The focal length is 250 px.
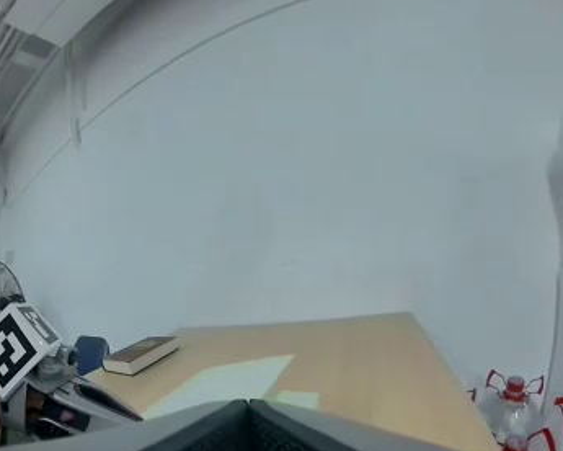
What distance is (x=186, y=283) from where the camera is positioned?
3.496 ft

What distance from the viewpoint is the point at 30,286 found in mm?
1628

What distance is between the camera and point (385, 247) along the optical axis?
2.753 feet

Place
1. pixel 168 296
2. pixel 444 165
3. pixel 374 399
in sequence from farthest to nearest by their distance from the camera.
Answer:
pixel 168 296 → pixel 444 165 → pixel 374 399

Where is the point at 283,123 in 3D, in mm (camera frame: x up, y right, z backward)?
(404, 11, -979)

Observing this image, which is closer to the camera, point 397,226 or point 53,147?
point 397,226

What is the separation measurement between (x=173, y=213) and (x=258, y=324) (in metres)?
0.645

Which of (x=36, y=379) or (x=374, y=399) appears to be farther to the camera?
(x=374, y=399)

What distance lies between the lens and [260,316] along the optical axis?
950 millimetres

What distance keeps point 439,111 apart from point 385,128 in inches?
8.25

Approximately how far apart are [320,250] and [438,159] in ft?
1.726

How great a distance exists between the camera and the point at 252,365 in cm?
55.2

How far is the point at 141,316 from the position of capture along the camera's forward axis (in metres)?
1.148

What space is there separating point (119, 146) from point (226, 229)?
86.8cm

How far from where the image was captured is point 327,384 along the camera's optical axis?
41.7 centimetres

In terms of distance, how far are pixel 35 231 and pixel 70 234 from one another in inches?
28.14

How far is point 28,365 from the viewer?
0.422 feet

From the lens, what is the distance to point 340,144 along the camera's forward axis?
0.909 meters

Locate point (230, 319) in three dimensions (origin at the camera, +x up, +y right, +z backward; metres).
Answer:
(-0.400, -0.216, -0.989)

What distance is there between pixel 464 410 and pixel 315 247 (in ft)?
2.265

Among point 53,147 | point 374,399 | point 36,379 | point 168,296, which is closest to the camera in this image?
point 36,379

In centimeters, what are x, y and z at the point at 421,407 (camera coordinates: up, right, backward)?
(-26.8, 23.0, -29.5)

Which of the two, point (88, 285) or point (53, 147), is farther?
point (53, 147)
